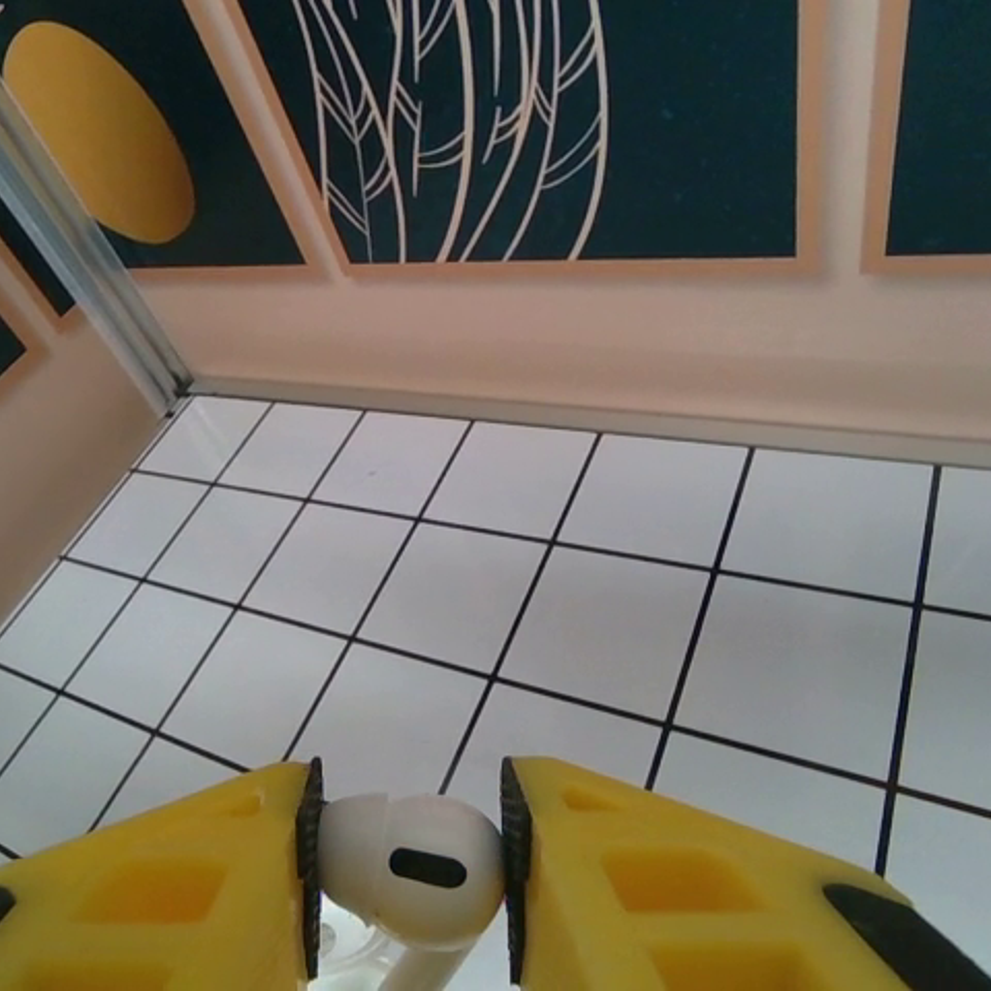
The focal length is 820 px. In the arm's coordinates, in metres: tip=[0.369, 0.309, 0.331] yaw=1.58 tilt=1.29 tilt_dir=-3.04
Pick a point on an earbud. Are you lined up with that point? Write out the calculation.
Earbud: pixel (411, 866)
Spot straight below the gripper: (413, 805)
Gap right in the picture ≈ 0.000 m
Gap up in the picture ≈ -0.008 m
Picture right, in the arm's axes = (cos(yaw), sin(yaw)) = (cos(1.58), sin(1.58)) = (-0.009, 1.000)
Picture up, in the arm's axes = (-sin(yaw), cos(yaw)) = (-1.000, -0.009)
Move = gap right × picture right + gap up × picture up = 0.000 × (-0.009, 1.000) + (-0.008) × (-1.000, -0.009) = (0.008, 0.000) m
Target = tip + move = (0.369, 0.309) + (0.008, 0.000) = (0.377, 0.309) m
Distance to move = √(0.008² + 0.000²) = 0.008 m
Lined up (within 0.02 m)? 0.008 < 0.02, so yes
